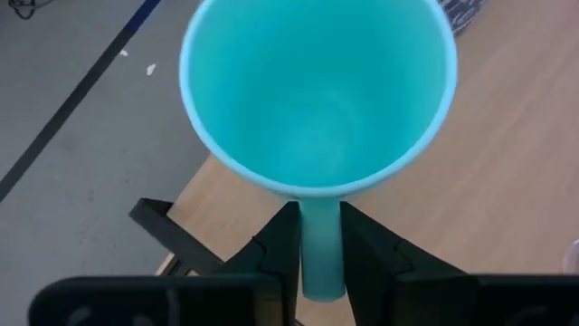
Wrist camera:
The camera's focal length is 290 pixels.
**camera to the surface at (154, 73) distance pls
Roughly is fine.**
~1.3 metres

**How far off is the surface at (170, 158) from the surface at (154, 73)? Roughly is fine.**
~0.4 metres

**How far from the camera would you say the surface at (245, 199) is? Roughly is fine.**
~0.2 metres

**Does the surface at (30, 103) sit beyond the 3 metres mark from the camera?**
no

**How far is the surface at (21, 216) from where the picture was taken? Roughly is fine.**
~1.2 metres

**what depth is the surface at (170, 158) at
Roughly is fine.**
~1.2 metres

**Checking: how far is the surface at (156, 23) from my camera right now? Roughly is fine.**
~1.3 metres

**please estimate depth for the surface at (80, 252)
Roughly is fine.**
~1.2 metres

